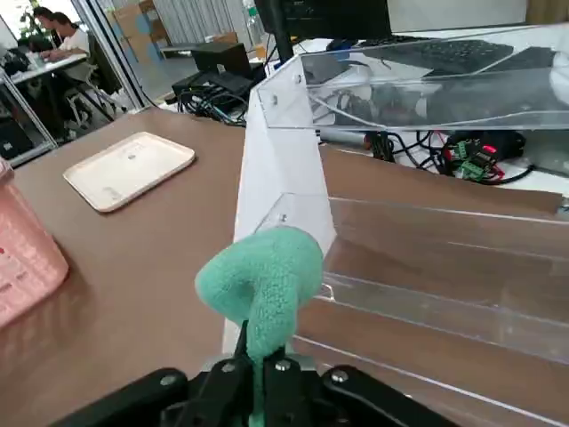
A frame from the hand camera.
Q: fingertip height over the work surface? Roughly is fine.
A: ~16 centimeters.
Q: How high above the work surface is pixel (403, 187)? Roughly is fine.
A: ~0 centimeters.
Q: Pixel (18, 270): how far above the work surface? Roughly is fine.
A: ~6 centimeters.
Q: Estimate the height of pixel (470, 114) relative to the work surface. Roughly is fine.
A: ~19 centimeters.
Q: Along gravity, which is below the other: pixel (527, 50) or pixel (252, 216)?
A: Pixel (252, 216).
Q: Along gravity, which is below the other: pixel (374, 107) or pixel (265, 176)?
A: Pixel (265, 176).
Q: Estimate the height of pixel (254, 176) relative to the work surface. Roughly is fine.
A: ~16 centimeters.
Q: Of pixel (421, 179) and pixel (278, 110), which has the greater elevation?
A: Pixel (278, 110).
